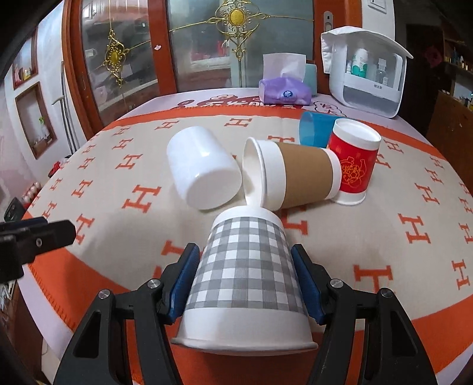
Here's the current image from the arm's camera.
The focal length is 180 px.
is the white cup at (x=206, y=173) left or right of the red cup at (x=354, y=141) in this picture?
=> left
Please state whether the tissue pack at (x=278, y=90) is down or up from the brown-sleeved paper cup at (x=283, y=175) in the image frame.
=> up
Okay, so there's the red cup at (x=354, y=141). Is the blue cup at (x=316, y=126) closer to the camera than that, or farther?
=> farther
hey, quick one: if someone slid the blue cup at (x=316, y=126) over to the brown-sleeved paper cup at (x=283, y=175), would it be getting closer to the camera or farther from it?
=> closer
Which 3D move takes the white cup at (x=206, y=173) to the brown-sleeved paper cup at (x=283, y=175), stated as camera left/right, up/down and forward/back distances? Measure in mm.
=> right: 61, down: 5, back: 16
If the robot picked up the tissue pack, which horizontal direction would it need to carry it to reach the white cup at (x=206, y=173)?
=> left
